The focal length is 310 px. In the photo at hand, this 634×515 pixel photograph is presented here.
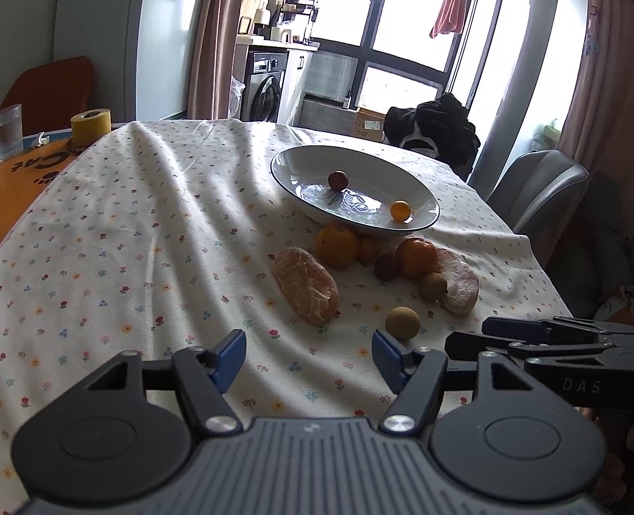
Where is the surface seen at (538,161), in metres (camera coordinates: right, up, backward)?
(0.945, 0.413, -0.994)

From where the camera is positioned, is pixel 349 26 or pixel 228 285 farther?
pixel 349 26

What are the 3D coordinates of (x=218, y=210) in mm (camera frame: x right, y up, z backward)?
(-101, 49, -300)

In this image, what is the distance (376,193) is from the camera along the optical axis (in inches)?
15.63

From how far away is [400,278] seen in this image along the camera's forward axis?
0.28 metres

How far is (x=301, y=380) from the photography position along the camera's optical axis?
18.4 centimetres

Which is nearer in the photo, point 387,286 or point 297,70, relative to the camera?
point 387,286

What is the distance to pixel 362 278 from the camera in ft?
0.89

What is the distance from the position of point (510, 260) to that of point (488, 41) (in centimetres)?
192.8

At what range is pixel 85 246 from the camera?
0.731ft

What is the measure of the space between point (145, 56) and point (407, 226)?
39.01 inches

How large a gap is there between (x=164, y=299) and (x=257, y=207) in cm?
15.1

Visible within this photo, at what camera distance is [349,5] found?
2080mm

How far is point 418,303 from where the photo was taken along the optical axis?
0.861 ft

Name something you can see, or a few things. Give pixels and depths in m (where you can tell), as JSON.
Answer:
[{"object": "grey chair", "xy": [542, 191]}, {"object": "yellow tape roll", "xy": [90, 126], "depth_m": 0.378}, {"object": "white bowl", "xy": [298, 169], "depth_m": 0.377}]

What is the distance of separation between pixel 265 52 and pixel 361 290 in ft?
5.89

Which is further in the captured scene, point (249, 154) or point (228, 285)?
point (249, 154)

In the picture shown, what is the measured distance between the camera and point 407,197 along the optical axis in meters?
0.38
